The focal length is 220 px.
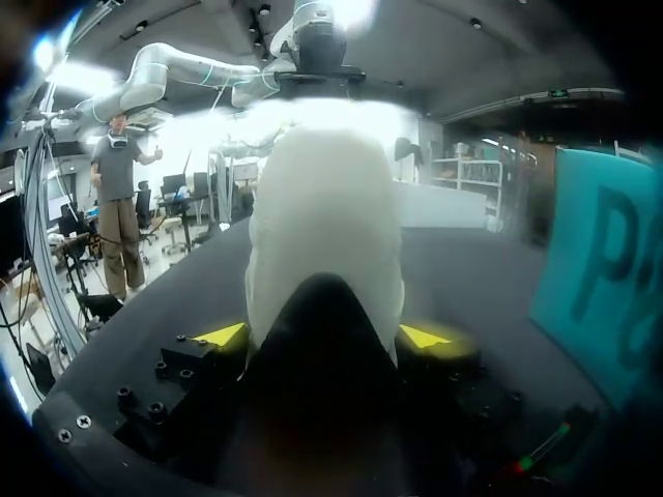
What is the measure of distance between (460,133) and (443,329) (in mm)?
5337

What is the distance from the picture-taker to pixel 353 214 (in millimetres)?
72

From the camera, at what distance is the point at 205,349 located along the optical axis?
0.069 metres

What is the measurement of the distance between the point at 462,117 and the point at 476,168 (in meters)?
1.258

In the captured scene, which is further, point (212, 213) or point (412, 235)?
point (212, 213)

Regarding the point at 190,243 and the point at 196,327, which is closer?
the point at 196,327

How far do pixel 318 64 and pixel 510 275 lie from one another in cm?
41.9

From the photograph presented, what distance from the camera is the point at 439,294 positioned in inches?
7.44

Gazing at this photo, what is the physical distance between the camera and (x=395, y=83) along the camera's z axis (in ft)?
10.825

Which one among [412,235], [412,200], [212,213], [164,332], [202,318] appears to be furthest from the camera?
[212,213]

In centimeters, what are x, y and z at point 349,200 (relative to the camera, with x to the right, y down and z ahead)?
(0.8, -1.7, 7.2)

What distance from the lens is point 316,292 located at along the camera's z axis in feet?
0.232

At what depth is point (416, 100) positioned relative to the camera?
12.142 ft

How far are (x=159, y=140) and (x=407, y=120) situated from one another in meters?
5.678

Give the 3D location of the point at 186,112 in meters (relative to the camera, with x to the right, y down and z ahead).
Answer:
(-3.046, -3.083, 3.399)

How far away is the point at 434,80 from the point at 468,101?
2.448 ft

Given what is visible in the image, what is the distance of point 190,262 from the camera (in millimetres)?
265

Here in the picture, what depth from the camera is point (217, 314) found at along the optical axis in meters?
0.158

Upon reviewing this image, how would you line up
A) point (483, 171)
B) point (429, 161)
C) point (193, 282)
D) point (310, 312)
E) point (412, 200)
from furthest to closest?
point (429, 161)
point (483, 171)
point (412, 200)
point (193, 282)
point (310, 312)

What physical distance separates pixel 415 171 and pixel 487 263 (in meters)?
4.954

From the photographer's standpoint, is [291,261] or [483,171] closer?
[291,261]

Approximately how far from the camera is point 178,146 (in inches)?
143.40

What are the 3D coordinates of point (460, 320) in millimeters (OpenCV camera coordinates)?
(111, 56, 147)
